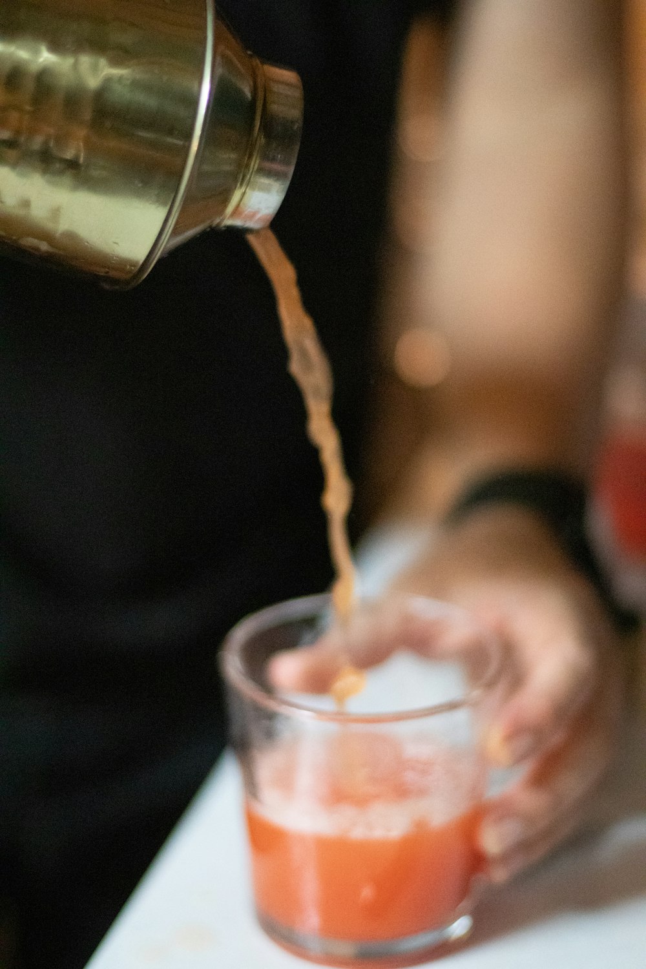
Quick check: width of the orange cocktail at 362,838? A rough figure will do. 7 centimeters.
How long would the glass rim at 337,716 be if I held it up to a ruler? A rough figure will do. 8 centimeters.
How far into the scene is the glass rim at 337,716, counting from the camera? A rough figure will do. 38 centimeters.
